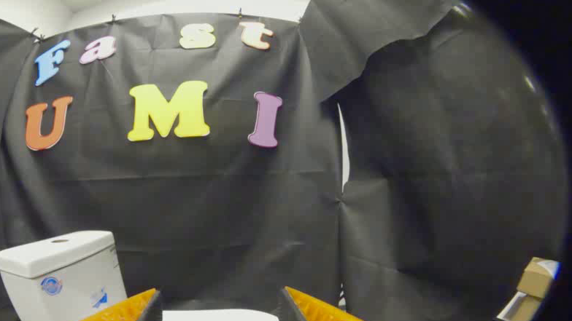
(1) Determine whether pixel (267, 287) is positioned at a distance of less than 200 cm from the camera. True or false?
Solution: true
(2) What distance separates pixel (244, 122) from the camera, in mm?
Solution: Approximately 1150 mm.
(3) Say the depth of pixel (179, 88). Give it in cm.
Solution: It's roughly 105.4 cm from the lens.
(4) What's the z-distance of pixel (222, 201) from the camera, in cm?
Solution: About 108.7 cm from the camera.
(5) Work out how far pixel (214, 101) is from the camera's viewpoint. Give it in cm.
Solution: Somewhere near 111.4 cm.
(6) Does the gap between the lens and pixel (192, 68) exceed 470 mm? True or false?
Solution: true
